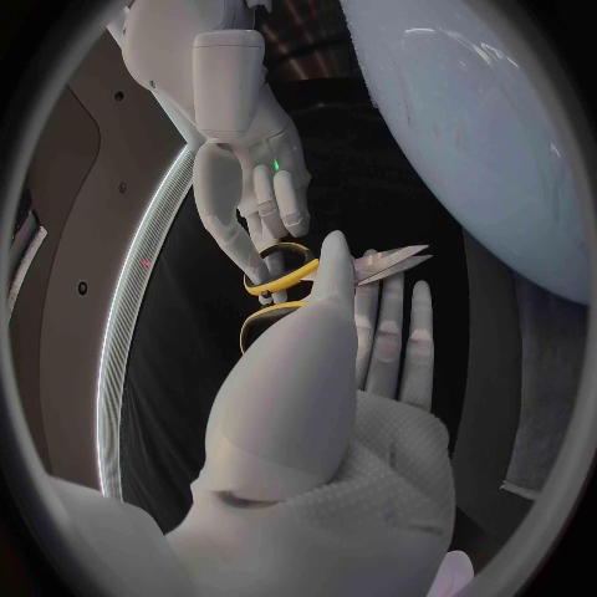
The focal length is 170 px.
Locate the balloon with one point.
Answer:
(474, 138)

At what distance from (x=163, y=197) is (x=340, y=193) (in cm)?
131.6

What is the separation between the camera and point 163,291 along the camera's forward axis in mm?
890

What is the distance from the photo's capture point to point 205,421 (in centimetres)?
58.9

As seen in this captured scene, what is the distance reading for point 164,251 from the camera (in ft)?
3.347

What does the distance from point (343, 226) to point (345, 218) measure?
0.114 ft

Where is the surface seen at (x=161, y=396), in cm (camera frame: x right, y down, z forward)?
(-76.0, 42.6, 68.4)

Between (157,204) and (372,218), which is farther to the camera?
(157,204)

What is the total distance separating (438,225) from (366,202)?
0.301 metres

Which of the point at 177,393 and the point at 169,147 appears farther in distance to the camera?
the point at 169,147

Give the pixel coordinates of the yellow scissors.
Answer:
(393, 258)

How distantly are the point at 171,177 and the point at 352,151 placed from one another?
4.405 ft

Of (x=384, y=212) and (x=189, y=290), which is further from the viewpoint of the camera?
(x=189, y=290)

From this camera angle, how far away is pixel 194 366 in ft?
2.165

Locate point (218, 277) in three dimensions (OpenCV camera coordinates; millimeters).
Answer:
(-387, -81, 746)

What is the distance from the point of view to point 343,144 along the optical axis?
73.2cm

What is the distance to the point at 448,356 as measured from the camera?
395mm

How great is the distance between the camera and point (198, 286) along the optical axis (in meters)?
0.780

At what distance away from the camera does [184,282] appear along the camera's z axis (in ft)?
2.728
